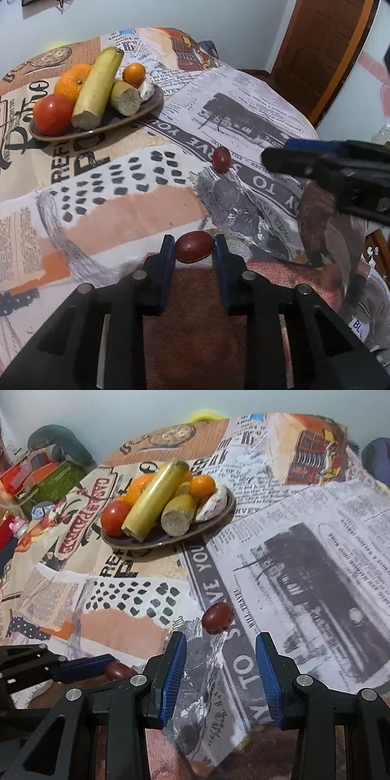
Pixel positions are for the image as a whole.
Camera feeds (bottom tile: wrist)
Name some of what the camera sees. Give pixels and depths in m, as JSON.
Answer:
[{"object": "patterned cloth", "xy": [333, 570], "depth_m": 0.180}, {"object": "dark bag", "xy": [382, 464], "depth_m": 0.729}]

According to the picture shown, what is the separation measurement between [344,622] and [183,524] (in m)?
0.195

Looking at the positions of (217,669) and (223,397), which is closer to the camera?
(217,669)

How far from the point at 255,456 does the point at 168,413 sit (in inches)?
42.90

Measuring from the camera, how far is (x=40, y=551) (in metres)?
0.369

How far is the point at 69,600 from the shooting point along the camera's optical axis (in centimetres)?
26.1

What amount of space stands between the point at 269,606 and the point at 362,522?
0.161 metres

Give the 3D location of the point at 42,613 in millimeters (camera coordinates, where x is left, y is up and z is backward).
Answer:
(227, -41, -266)

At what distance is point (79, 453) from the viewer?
123.2cm

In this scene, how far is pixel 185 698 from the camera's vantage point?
0.508 ft

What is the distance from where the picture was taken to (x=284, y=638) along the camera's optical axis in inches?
6.31

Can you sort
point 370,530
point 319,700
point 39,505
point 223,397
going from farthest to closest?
point 223,397 > point 39,505 > point 370,530 > point 319,700

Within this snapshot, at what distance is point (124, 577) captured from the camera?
25.7 cm

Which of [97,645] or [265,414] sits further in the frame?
[265,414]

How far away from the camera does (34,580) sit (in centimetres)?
31.0

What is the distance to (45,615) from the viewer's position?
0.262 m

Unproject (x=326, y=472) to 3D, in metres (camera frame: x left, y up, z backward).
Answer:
(-0.211, 0.187, -0.279)

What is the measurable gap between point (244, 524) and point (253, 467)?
0.525ft
